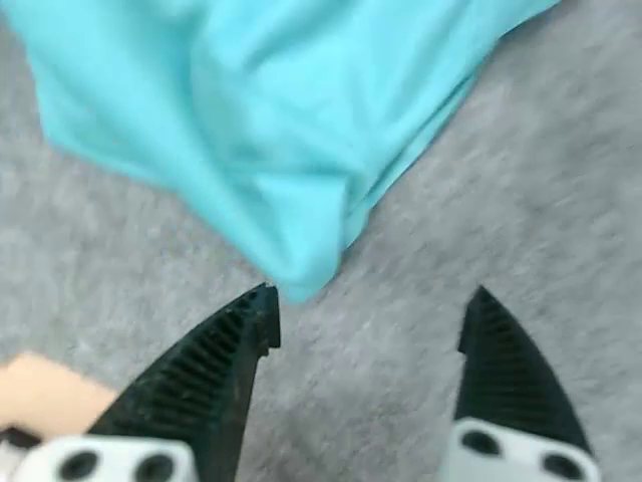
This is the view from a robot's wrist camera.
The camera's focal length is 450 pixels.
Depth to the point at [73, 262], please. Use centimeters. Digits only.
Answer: 17
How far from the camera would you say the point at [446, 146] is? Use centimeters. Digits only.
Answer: 18
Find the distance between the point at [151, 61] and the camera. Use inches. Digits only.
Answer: 6
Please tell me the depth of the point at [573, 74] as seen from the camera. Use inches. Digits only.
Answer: 7
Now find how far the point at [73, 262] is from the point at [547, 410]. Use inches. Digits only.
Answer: 6
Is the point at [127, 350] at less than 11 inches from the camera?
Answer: yes
